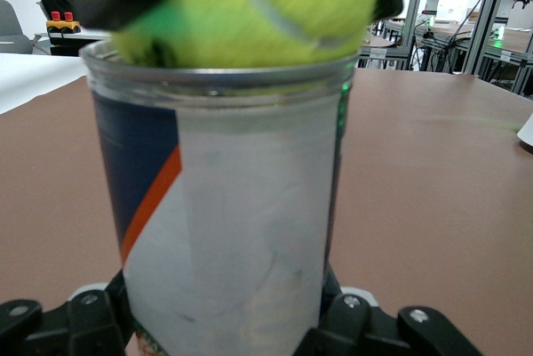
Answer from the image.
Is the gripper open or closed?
Partly open, around a container
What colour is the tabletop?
Brown
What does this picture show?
A close-up of a clear container with a white, dark blue and orange label between black gripper fingers, with a fuzzy yellow-green ball at its top and a brown tabletop behind it.
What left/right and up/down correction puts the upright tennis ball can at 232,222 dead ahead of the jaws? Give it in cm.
0.6 cm to the right, 5.0 cm up
